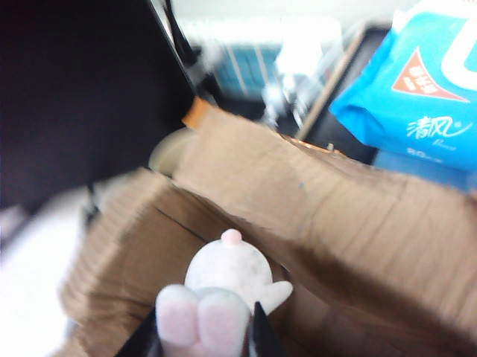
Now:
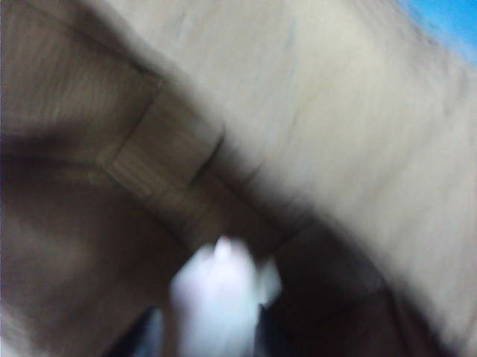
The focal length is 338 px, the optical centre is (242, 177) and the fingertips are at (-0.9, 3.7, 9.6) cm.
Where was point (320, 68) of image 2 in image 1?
[321, 194]
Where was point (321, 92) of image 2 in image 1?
[324, 203]
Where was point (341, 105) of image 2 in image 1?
[337, 205]
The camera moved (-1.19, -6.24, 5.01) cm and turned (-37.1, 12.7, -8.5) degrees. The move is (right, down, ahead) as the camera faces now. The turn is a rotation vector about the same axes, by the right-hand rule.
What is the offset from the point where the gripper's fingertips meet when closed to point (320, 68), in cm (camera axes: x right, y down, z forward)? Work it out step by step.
In image 1: (321, 194)
Lens distortion: small
Without the rotation = (321, 194) rotated by (37.1, -12.7, 8.5) degrees = (265, -41)
Disparity in y = -41 - 68 = -109 px
Pixels from centre = -41 - 177 = -218 px
Depth = (focal length * move down - pixels from centre * move ahead) / disparity = (338 * (-6.24) - (-218) * 5.01) / (-109) = (-2109.12 - (-1092.18)) / (-109) = -1016.94 / (-109) = 9.3 cm
Right of the camera = (x - centre x) * depth / focal length = (320 - 242) * 9.3 / 338 = 2.1 cm
Down from the camera = (y - centre y) * depth / focal length = (68 - 177) * 9.3 / 338 = -3.0 cm
From the fingertips = (right, down, depth) - fingertips = (2.1, -3.0, 9.3) - (-0.9, 3.7, 9.6) = (3.0, -6.7, -0.3) cm
Would the fingertips close on that exact spot? no
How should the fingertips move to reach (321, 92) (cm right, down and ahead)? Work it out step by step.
In image 1: (324, 203)
Lens distortion: small
Without the rotation = (324, 203) rotated by (37.1, -12.7, 8.5) degrees = (265, -28)
Disparity in y = -28 - 92 = -120 px
Pixels from centre = -28 - 177 = -205 px
Depth = (focal length * move down - pixels from centre * move ahead) / disparity = (338 * (-6.24) - (-205) * 5.01) / (-120) = (-2109.12 - (-1027.05)) / (-120) = -1082.07 / (-120) = 9.0 cm
Right of the camera = (x - centre x) * depth / focal length = (321 - 242) * 9.0 / 338 = 2.1 cm
Down from the camera = (y - centre y) * depth / focal length = (92 - 177) * 9.0 / 338 = -2.3 cm
From the fingertips = (right, down, depth) - fingertips = (2.1, -2.3, 9.0) - (-0.9, 3.7, 9.6) = (3.0, -6.0, -0.6) cm
Would the fingertips close on that exact spot? no
